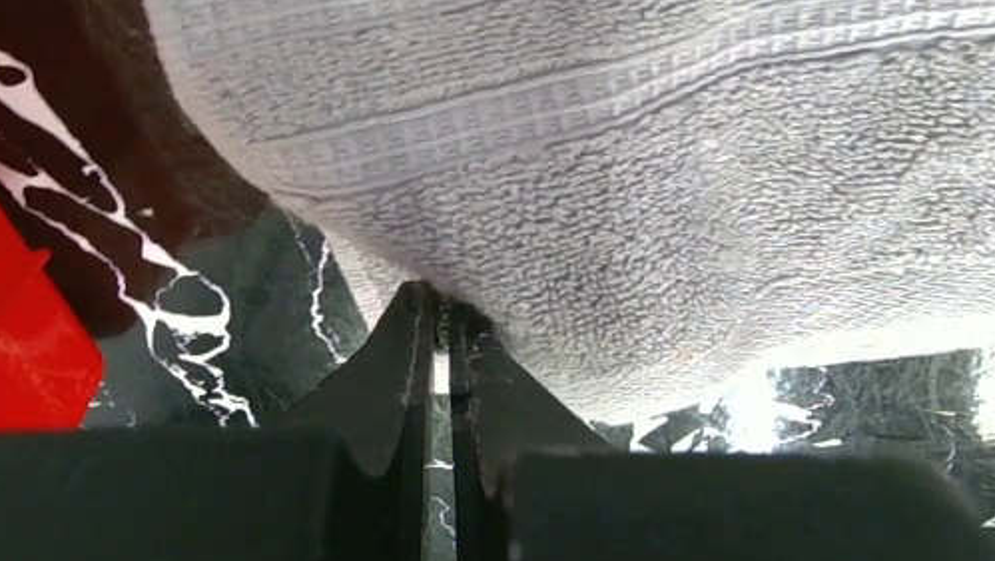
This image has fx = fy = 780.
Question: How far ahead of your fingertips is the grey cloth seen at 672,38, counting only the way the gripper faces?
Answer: roughly 2.2 centimeters

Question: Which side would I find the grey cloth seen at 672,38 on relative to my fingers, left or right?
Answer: right

